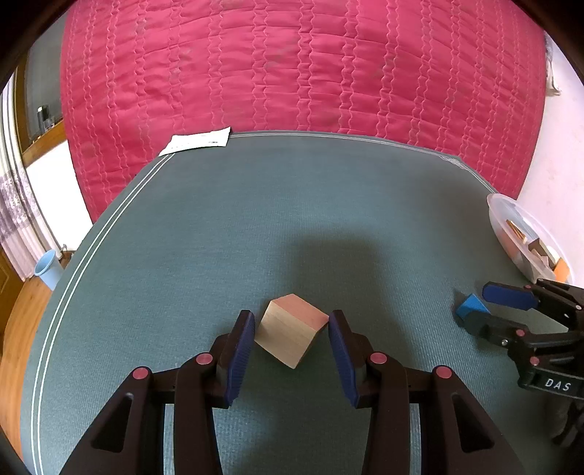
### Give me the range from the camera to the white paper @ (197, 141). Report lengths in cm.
39.7 centimeters.

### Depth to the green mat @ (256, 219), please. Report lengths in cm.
22.3 centimeters.

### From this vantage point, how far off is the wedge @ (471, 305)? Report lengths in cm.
13.2 centimeters.

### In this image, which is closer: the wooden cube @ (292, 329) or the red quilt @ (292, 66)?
The wooden cube.

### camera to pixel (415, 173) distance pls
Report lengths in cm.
34.2 centimeters.

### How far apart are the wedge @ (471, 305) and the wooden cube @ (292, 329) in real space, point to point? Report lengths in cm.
14.1 centimeters.

